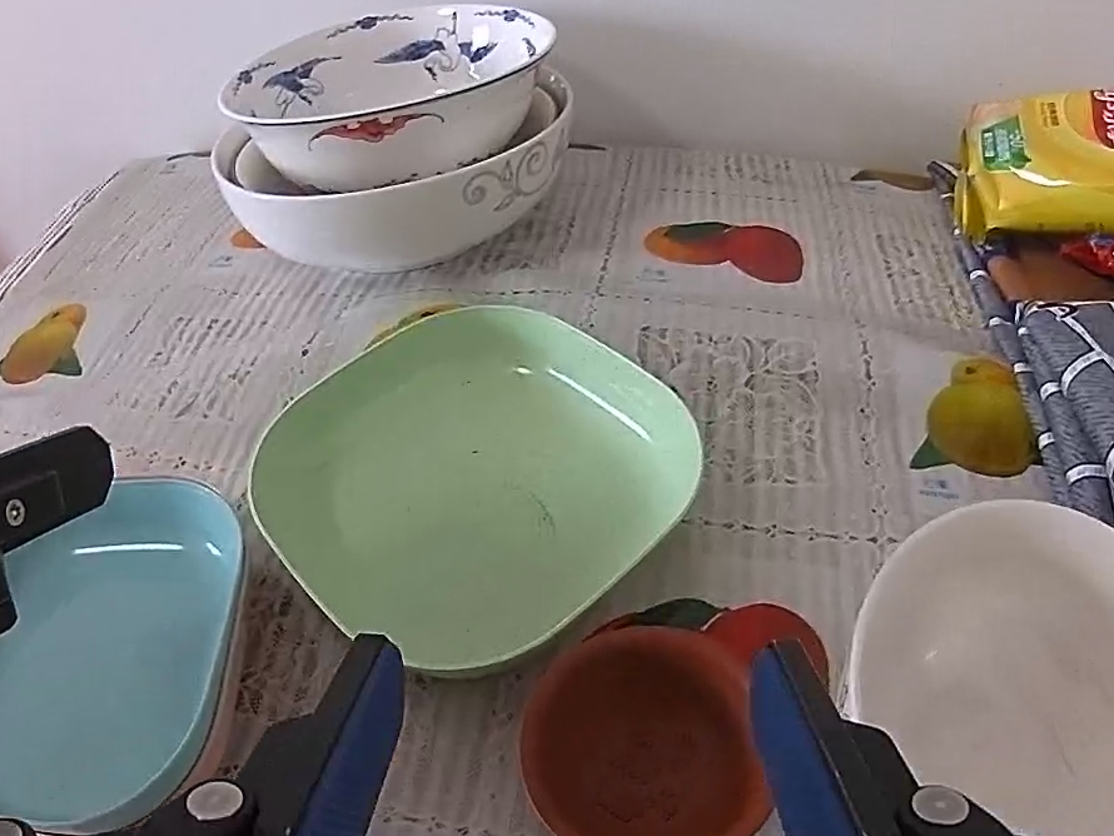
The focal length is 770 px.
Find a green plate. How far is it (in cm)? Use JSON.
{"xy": [488, 467], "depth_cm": 29.7}
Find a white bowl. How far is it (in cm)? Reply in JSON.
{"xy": [377, 83], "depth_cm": 42.8}
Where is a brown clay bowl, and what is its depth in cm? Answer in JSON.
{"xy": [641, 766], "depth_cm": 20.5}
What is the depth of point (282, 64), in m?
0.390
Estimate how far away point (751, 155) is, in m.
0.469
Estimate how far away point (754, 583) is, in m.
0.260
